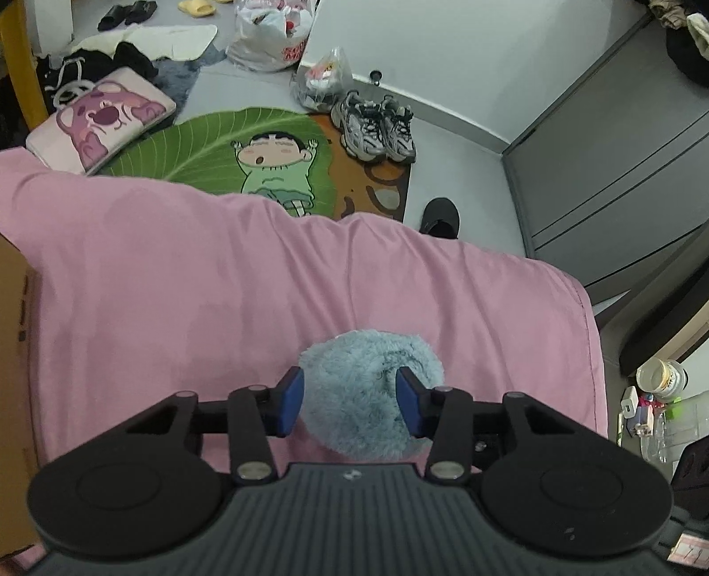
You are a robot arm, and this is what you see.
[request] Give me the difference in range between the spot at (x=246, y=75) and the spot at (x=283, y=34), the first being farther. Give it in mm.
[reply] 125mm farther.
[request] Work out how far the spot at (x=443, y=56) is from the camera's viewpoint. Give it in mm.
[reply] About 798mm.
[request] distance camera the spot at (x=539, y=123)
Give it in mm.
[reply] The camera is 938mm from the spot at (x=539, y=123).
